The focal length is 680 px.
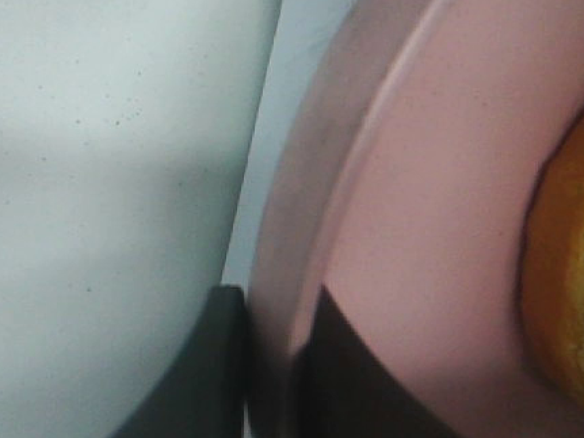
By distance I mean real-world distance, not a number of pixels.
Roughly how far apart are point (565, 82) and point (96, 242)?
118 millimetres

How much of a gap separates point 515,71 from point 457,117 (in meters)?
0.015

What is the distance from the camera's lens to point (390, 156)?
12.5 cm

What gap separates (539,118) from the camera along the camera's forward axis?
0.472 feet

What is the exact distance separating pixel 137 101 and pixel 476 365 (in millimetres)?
102

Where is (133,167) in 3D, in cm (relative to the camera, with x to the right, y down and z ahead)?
(-4.2, -1.3, 17.6)

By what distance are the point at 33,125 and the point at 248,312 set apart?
0.081 m

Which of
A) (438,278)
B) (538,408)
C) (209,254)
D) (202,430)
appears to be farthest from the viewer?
(209,254)

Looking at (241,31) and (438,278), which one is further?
(241,31)

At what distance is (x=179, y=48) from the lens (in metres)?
0.172

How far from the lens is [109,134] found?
16.8 centimetres

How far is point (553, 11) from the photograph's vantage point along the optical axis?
0.428 feet

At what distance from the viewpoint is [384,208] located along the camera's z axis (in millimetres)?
129

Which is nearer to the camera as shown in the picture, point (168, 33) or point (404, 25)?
point (404, 25)

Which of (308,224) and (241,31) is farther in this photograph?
(241,31)

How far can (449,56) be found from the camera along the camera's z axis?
12.2 cm

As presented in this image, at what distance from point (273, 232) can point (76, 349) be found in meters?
0.103

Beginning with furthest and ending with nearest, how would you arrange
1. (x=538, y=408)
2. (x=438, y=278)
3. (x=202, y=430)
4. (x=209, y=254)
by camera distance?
(x=209, y=254), (x=538, y=408), (x=438, y=278), (x=202, y=430)

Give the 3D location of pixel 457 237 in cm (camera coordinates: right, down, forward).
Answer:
(3.4, 0.4, 14.4)

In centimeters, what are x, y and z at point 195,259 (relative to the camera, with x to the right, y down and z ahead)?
(-2.8, 1.2, 19.8)

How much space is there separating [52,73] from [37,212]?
34mm

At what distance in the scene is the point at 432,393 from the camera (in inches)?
5.98

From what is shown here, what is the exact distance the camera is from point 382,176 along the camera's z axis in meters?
0.126
